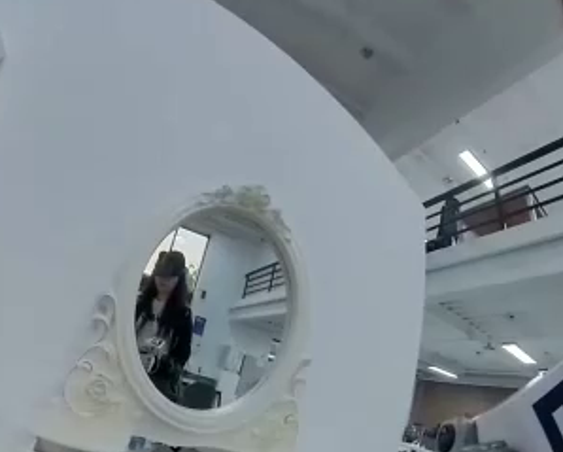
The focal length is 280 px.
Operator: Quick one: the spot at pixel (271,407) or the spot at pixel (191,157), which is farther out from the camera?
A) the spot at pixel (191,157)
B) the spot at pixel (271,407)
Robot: A
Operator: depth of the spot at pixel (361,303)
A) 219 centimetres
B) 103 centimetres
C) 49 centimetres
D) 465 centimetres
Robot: B
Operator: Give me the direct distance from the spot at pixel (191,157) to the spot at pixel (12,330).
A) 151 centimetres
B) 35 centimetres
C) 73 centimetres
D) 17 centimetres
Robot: C
